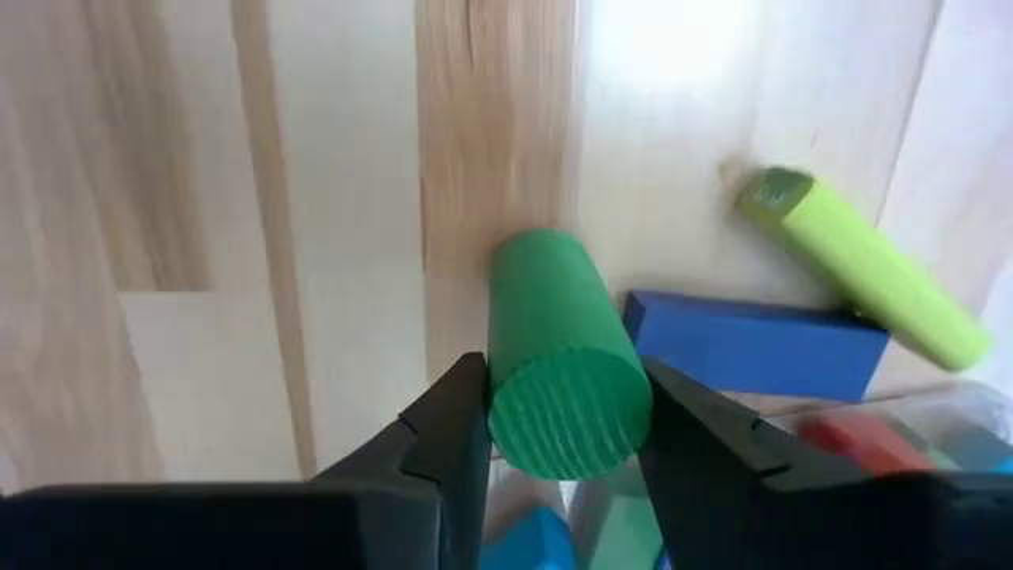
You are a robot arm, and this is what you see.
Seen from the camera, in which direction would pushing the blue rectangular bar located at (757, 344) sideways first bring it nearer to the green wooden cylinder located at (557, 352): left or right? left
Which word wrongly describes where the green wooden cylinder located at (557, 352) is relative to the blue rectangular bar located at (757, 344), right or left? right
Which way should I slide the picture under the crop box to centre the lime-yellow bar located at (863, 271), right or left? left
Suppose both were swapped for identical balls at the same spots. Which ball would appear larger, the blue rectangular bar located at (757, 344) or the green wooden cylinder located at (557, 352)? the green wooden cylinder
